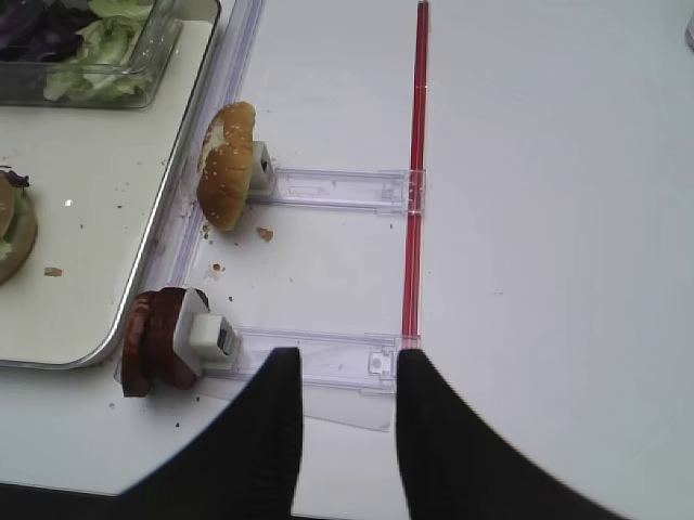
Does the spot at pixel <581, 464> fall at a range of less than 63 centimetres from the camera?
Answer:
yep
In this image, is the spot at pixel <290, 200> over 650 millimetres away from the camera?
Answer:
nope
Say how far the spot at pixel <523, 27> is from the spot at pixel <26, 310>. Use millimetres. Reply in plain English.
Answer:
A string stretched from the spot at pixel <523, 27> to the spot at pixel <26, 310> would measure 473 millimetres.
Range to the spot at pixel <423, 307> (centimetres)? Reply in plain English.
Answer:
The camera sees the spot at pixel <423, 307> at a depth of 35.7 centimetres.
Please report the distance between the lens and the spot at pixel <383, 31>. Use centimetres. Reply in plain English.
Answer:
In this image, the depth of the spot at pixel <383, 31> is roughly 50.0 centimetres.
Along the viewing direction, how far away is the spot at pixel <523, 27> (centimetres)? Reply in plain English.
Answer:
The spot at pixel <523, 27> lies at roughly 49.6 centimetres from the camera.
